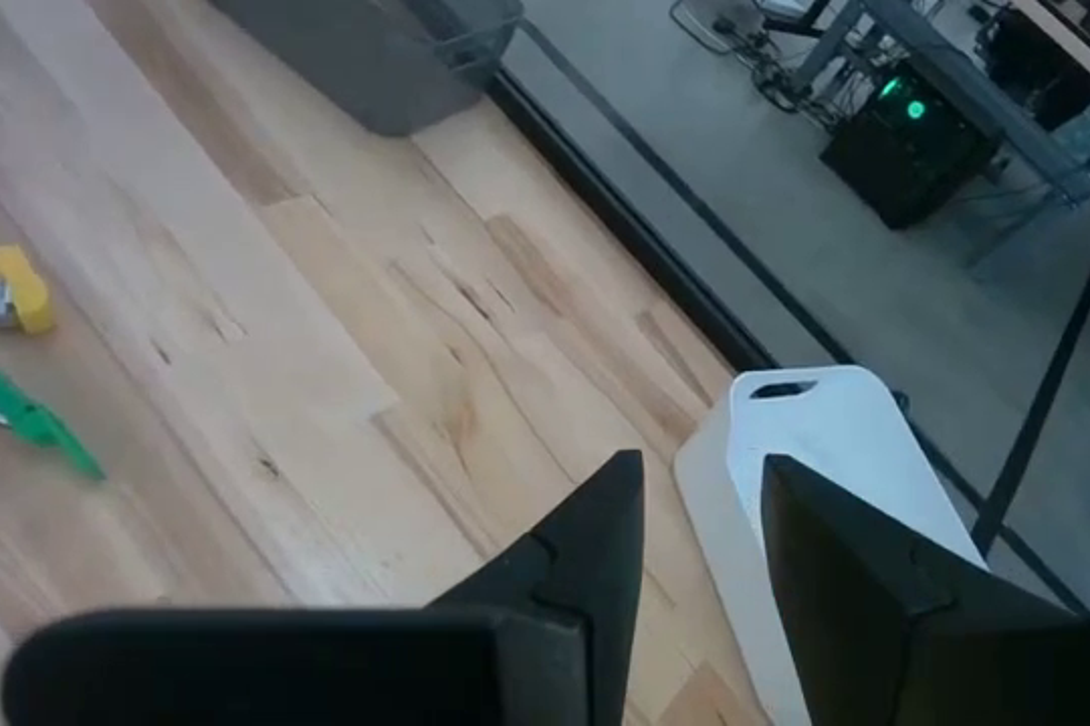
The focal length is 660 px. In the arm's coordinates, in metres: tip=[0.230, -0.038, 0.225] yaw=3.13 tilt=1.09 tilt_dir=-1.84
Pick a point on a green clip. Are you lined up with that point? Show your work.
Green clip: at (29, 420)
Where the gripper would land if lowered vertically: (416, 723)
Offset right in the picture ≈ -0.179 m
Offset up in the picture ≈ 0.093 m
Picture right, in the arm's axes = (cos(yaw), sin(yaw)) = (cos(3.13), sin(3.13)) = (-1.000, 0.012)
Picture up, in the arm's axes = (-sin(yaw), cos(yaw)) = (-0.012, -1.000)
Move = offset right * picture right + offset up * picture up = -0.179 * (-1.000, 0.012) + 0.093 * (-0.012, -1.000) = (0.178, -0.095) m
Goal = tip + move = (0.230, -0.038) + (0.178, -0.095) = (0.408, -0.133) m
Distance to move = sqrt(0.178^2 + (-0.095)^2) = 0.202 m
Lined up (within 0.02 m)? 0.202 >= 0.02, so no
